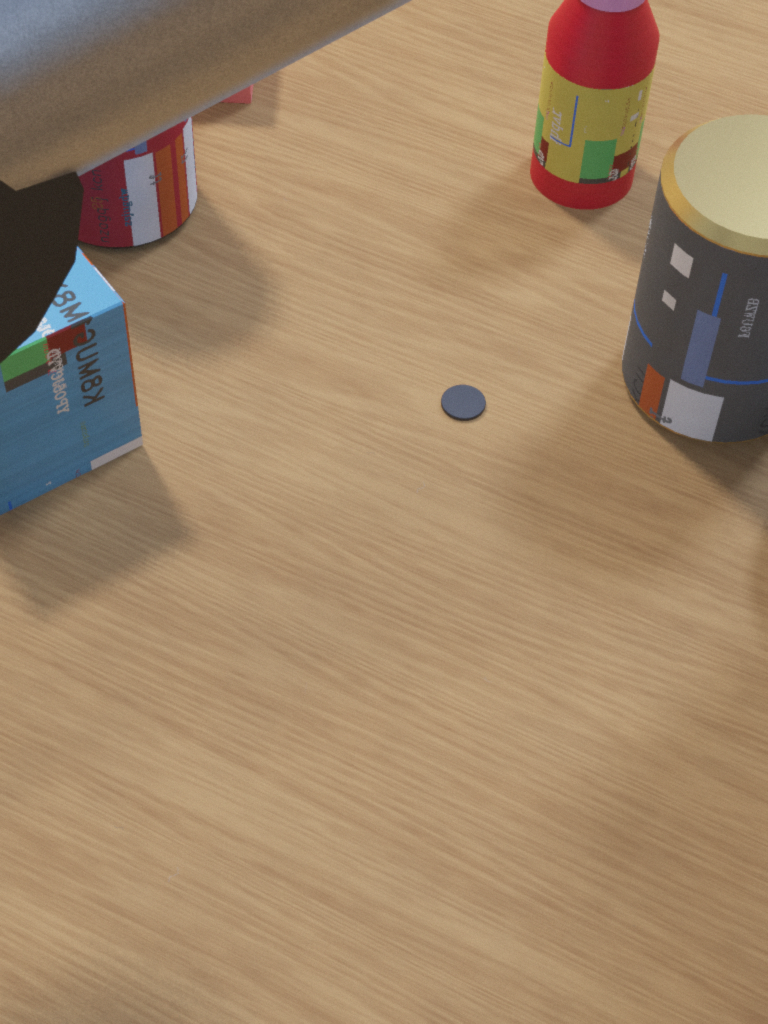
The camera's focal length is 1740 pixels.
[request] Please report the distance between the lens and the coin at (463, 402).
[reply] Approximately 69.5cm
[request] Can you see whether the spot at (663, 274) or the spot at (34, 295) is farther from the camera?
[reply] The spot at (663, 274)
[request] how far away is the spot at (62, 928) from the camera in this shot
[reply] Approximately 55.8cm
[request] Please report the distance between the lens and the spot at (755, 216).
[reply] Approximately 60.8cm
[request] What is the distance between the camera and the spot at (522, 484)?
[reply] Approximately 67.3cm
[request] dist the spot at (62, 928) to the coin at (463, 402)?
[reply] Approximately 26.2cm
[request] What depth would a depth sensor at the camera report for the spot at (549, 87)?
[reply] Approximately 73.1cm
